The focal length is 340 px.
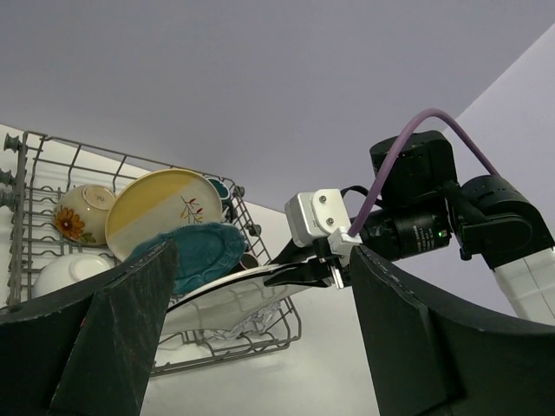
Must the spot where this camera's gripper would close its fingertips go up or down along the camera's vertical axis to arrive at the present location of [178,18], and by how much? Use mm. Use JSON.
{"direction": "up", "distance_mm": 370}

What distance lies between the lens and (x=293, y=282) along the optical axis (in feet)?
1.25

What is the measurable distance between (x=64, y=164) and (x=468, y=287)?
3.257 feet

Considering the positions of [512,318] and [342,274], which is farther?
[342,274]

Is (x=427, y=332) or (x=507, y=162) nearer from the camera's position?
(x=427, y=332)

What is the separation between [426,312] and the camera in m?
0.08

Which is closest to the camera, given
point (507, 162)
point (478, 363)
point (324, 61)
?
point (478, 363)

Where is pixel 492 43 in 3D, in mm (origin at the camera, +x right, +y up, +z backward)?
(544, 418, -842)

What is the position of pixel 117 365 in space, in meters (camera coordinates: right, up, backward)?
(-0.045, -0.044, -0.095)

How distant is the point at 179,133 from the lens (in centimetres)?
78.9

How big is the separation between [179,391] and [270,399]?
0.17m

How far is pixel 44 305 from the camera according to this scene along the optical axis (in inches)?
3.11

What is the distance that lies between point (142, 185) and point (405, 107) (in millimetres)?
715

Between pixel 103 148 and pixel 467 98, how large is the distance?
0.96 m

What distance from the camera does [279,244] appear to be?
3.130ft

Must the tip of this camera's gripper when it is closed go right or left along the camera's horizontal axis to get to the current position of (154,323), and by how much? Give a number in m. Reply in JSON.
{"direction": "left", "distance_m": 0.039}

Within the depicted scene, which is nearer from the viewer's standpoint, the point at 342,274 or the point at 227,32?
the point at 342,274

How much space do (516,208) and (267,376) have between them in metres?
0.51

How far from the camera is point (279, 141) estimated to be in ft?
2.91

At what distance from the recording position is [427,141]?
30.9 centimetres

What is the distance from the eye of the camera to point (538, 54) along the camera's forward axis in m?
0.86

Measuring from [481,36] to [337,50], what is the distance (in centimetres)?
37.8

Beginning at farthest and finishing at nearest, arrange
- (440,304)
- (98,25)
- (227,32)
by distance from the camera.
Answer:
(227,32)
(98,25)
(440,304)

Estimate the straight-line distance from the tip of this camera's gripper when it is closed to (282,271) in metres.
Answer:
0.24

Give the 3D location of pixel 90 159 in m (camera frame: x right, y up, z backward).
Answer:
(-0.409, 0.113, -0.743)

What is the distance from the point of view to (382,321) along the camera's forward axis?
10.5 cm

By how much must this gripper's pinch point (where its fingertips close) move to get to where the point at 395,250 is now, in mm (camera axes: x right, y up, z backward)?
(125, -22, -188)
